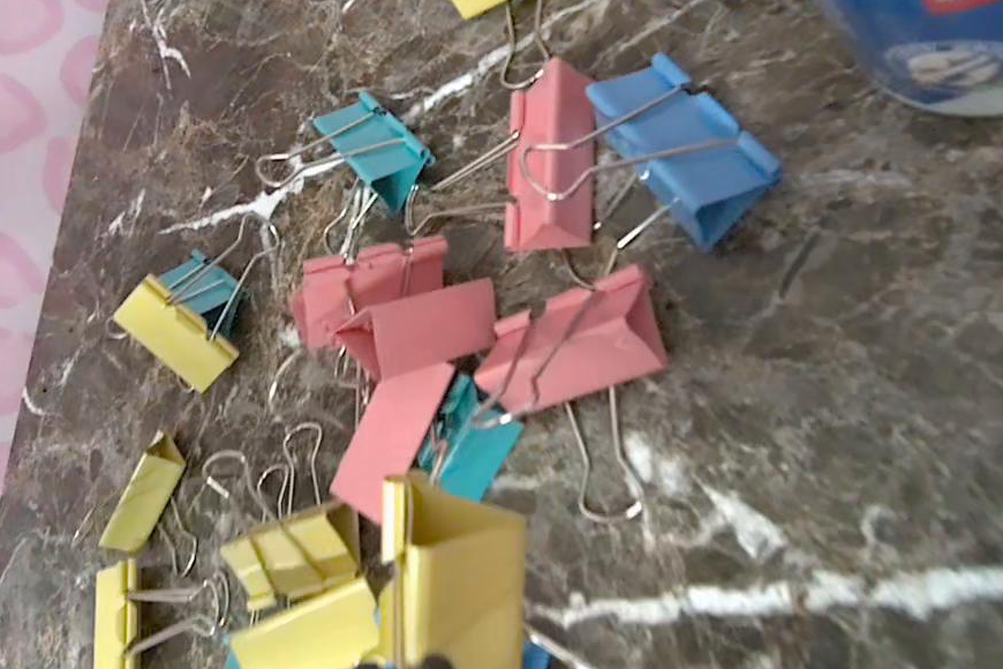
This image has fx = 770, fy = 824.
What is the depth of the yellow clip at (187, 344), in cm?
31.8
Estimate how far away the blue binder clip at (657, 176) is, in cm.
20.0
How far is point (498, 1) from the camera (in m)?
0.278
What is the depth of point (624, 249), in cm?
22.6
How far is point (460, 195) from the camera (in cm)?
27.7
